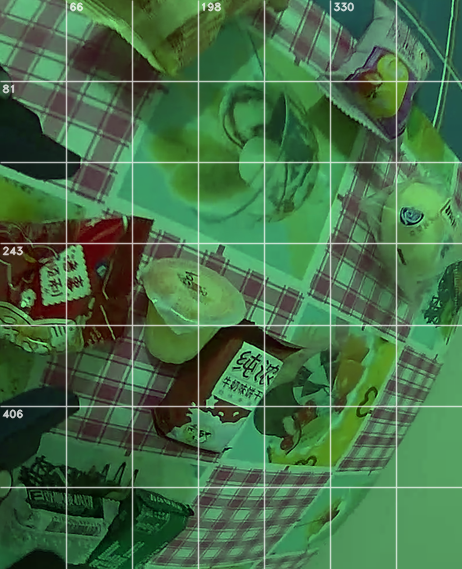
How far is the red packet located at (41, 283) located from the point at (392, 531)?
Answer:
About 40.2 cm.
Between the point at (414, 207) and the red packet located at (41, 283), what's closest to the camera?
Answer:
The red packet located at (41, 283).
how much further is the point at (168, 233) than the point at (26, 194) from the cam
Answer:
About 3.4 cm.
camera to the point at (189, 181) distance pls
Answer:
About 16.2 cm.
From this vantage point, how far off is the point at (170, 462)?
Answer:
About 20.1 cm.
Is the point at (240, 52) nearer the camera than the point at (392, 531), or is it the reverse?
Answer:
The point at (240, 52).
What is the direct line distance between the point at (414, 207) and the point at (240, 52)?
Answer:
About 12.6 cm.
